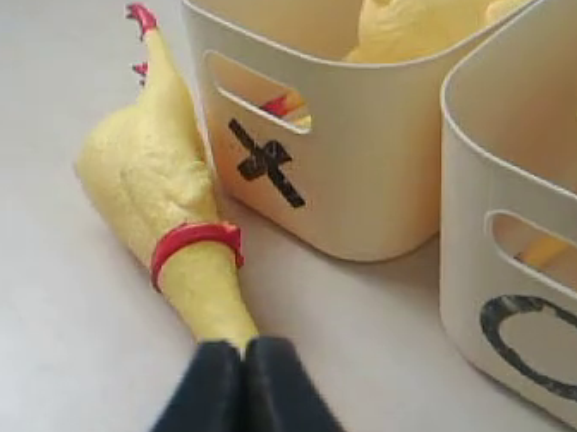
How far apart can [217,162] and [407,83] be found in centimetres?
16.5

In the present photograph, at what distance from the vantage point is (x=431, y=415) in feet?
1.409

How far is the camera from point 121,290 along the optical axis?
0.499 metres

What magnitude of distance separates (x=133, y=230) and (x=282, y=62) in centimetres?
12.2

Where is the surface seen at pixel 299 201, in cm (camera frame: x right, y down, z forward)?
(0.6, -0.8, 48.0)

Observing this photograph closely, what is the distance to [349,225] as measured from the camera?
0.469m

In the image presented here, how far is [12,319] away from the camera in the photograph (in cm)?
48.3

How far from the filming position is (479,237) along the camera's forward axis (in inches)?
14.90

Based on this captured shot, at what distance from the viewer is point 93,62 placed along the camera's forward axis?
0.699m

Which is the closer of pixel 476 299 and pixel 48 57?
pixel 476 299

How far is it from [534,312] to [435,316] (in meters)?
0.100

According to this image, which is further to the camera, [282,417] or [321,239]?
[321,239]

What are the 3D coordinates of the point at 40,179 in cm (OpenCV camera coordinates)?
(-17.3, -2.6, 58.1)

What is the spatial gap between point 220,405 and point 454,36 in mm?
425

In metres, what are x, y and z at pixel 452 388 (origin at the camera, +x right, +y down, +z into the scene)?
(0.083, 0.087, 0.442)

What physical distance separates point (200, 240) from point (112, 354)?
0.296 ft

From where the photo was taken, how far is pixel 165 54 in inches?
21.22

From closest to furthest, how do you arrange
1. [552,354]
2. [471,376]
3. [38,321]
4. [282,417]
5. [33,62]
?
[282,417] < [552,354] < [471,376] < [38,321] < [33,62]

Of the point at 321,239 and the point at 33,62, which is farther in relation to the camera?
the point at 33,62

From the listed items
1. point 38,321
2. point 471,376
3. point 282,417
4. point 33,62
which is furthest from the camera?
point 33,62

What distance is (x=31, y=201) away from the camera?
56.4 centimetres

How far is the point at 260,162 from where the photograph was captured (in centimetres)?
48.6

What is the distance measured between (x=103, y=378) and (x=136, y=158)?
119 millimetres
